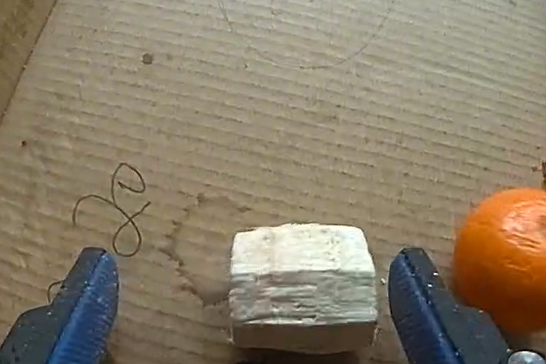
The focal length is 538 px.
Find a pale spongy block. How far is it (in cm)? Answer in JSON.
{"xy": [303, 297], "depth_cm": 10.6}
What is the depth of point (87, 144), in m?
0.146
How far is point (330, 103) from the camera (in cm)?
15.4
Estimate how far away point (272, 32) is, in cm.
16.3
